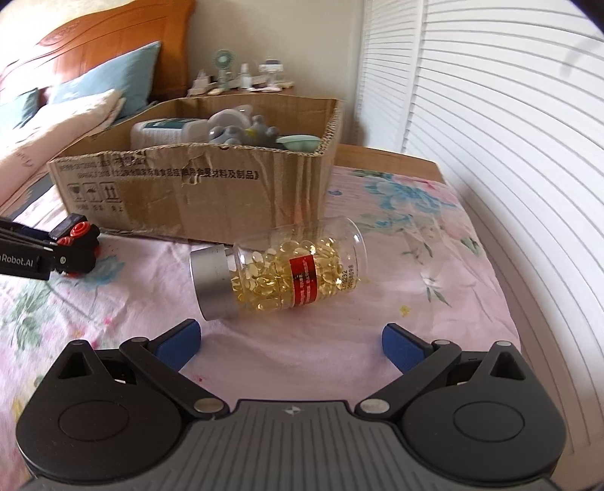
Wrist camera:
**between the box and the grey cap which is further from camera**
The box.

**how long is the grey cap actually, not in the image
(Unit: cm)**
3.8 centimetres.

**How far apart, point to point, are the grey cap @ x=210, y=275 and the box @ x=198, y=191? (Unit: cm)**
6.9 centimetres.

